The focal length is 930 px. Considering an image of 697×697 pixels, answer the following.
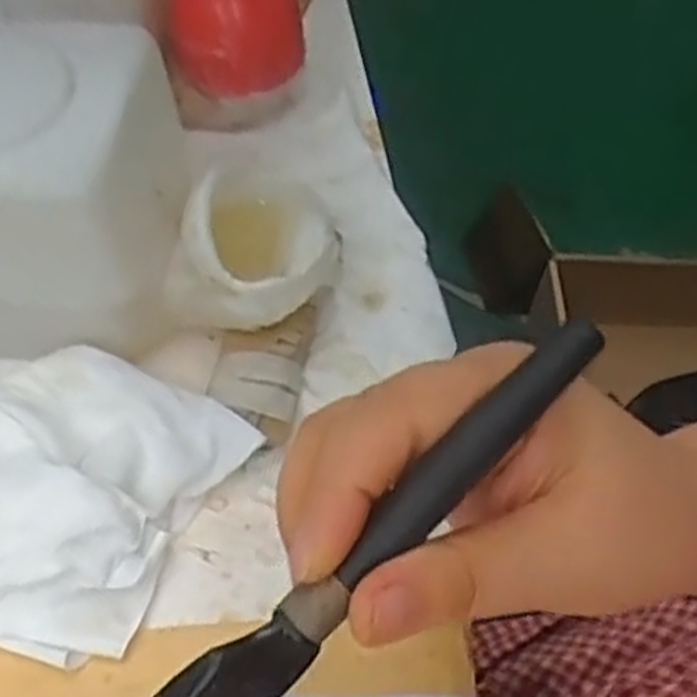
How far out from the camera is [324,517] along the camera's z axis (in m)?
0.21

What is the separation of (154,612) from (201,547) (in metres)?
0.04

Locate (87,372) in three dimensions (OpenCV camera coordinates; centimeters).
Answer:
(-11.7, 1.1, 41.7)

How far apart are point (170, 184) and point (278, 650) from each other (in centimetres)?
26.2

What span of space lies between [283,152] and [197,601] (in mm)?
258

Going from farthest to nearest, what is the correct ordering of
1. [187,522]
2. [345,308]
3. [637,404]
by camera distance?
[637,404], [345,308], [187,522]

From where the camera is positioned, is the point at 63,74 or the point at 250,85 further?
the point at 250,85

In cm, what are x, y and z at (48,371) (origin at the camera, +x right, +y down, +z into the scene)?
(-13.5, 1.1, 41.9)

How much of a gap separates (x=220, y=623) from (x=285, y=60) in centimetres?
29.3

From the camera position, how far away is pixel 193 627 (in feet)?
1.25

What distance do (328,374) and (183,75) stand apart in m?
0.19

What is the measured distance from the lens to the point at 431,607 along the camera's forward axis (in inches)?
8.18

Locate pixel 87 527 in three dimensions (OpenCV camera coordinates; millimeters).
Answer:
(-106, 73, 371)

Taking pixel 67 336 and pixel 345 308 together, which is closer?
pixel 67 336

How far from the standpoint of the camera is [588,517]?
0.23 m

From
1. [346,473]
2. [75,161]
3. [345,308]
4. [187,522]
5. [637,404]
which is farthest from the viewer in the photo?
[637,404]

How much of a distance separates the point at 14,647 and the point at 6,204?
0.18 meters

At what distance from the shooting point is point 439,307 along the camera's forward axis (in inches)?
18.61

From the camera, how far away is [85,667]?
36.8cm

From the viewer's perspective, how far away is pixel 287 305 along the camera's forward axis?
16.77 inches

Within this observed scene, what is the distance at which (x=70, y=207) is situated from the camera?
14.36 inches

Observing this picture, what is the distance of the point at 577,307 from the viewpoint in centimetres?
80.8

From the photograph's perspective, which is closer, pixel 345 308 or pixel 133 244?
pixel 133 244
